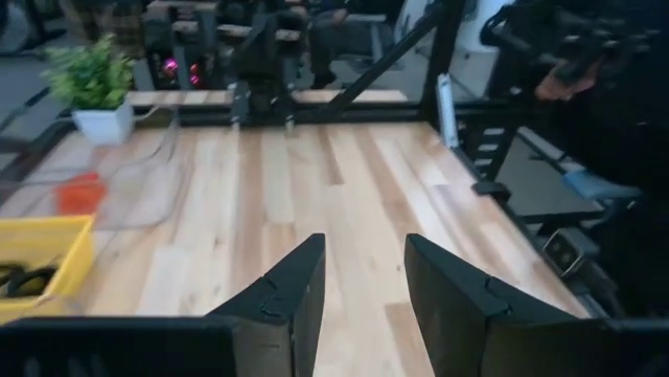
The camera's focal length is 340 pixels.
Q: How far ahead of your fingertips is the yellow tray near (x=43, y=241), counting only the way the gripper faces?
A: Along where the gripper points, the separation between its tips and the yellow tray near (x=43, y=241) is 23.8 cm.
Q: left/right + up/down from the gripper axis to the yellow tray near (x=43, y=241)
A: To center the yellow tray near (x=43, y=241) on the tool axis, the gripper moves 34.2 cm left and 12.5 cm down.
